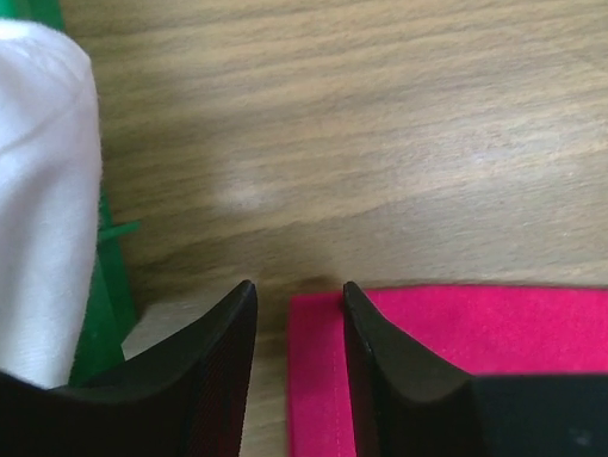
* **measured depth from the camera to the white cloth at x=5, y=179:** 6.4 cm
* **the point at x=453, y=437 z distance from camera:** 3.7 cm
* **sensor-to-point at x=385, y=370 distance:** 7.7 cm
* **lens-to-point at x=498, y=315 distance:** 16.0 cm
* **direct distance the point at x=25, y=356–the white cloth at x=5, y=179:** 2.9 cm
